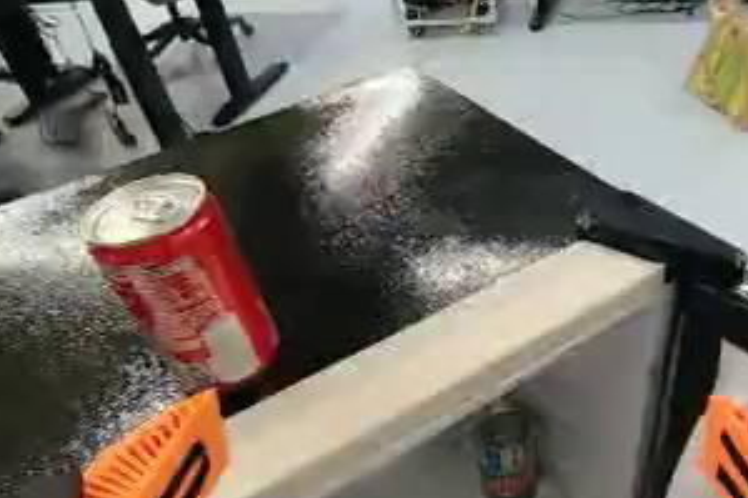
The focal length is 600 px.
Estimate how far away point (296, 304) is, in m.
0.37
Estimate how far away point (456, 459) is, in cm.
70.0
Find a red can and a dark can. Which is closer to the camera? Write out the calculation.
Red can: pixel (183, 281), depth ≈ 26.7 cm
Dark can: pixel (509, 456), depth ≈ 60.3 cm
Comparison: 26.7 < 60.3
Closer to the camera: red can
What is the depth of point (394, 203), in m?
0.44
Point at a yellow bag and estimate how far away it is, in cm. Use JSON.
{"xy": [746, 66], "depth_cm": 193.4}
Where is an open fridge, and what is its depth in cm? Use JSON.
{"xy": [466, 326], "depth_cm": 33.4}
